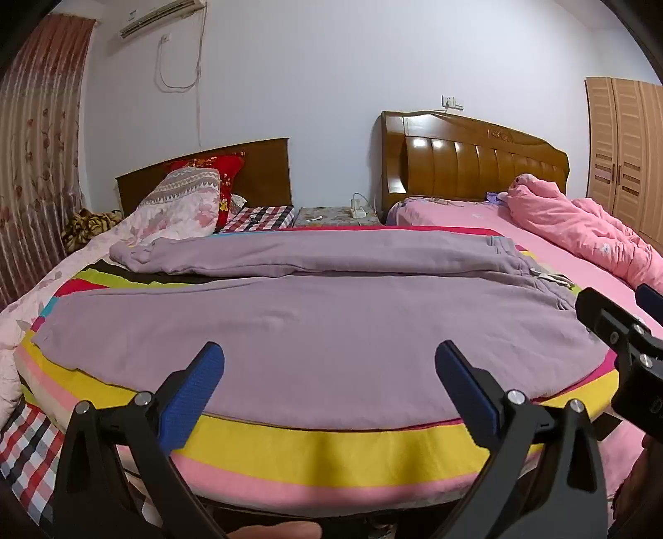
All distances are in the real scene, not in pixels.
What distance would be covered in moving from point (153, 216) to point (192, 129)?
714 millimetres

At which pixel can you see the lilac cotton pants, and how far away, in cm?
(290, 332), 26.0 cm

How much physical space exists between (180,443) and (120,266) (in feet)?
1.758

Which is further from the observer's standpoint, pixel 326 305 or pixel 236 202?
pixel 236 202

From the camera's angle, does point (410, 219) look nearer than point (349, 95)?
Yes

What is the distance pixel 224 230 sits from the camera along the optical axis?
1.211 meters

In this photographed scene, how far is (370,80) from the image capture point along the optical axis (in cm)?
128.6

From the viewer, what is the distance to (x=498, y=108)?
1.311 meters

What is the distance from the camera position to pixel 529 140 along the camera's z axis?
1345 mm

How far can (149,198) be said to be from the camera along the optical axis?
120.6 cm

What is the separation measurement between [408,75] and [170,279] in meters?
1.777

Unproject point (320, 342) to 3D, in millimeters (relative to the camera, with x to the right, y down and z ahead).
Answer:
(-9, 68, 245)

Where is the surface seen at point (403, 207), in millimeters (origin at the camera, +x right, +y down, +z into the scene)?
(393, -353, 1308)

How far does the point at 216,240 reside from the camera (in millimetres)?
517

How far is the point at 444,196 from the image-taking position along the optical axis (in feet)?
4.781

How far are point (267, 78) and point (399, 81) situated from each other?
33.85 inches

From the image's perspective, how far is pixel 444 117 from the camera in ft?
4.390

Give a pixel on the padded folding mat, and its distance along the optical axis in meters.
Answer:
[332, 446], 0.145 meters
